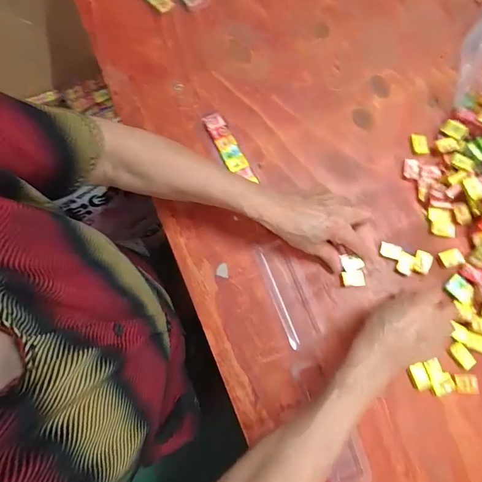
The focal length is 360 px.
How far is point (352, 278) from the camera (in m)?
0.44
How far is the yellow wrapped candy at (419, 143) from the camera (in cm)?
48.2
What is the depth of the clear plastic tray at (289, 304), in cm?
43.9
